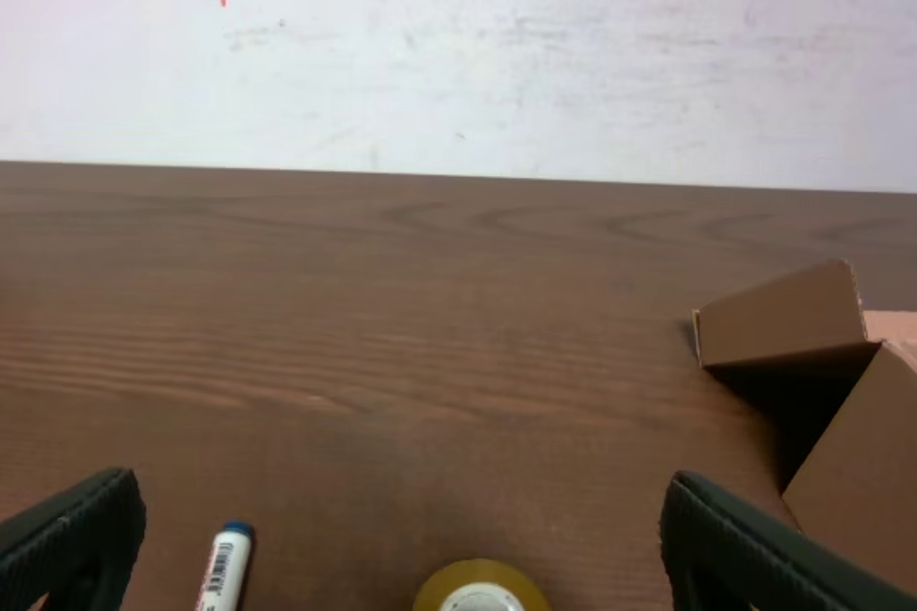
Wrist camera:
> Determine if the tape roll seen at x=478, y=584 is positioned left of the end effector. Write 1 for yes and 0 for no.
0
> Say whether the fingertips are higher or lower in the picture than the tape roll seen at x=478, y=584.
higher
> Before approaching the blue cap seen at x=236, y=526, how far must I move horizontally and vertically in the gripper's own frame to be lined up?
2.7 in to the left, then 4.7 in down
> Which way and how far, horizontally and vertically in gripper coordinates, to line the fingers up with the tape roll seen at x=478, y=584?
1.3 in to the right, then 4.7 in down
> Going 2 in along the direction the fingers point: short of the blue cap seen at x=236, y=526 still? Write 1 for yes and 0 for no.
1
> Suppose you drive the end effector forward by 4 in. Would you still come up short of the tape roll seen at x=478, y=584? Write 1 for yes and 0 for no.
0
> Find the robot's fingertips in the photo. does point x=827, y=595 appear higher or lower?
lower
